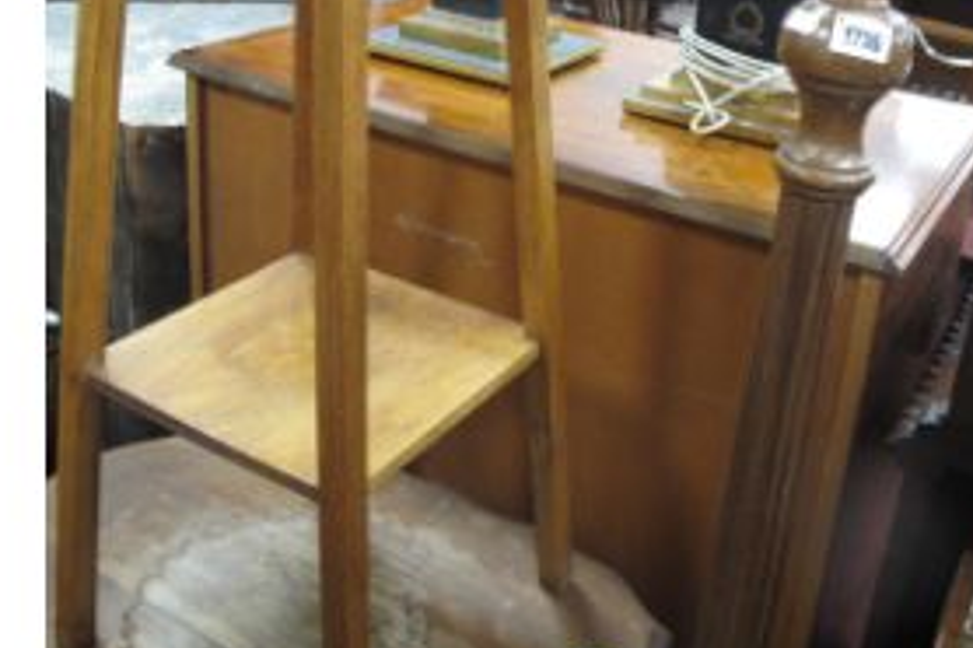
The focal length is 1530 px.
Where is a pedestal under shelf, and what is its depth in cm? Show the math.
Position in the image: (274, 369)
Opposite edges: (96, 376), (533, 362)
Span in pixels = √((533 - 96)² + (376 - 362)²) = 437 px
True span ≈ 30.8 cm
Depth = focal length × true span / span in pixels = 1530 × 30.8 / 437 = 107.8 cm
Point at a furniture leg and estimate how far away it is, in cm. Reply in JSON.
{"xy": [533, 54], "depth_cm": 106.5}
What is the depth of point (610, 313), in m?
1.202
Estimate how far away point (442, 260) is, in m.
1.277
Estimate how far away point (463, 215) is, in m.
1.249
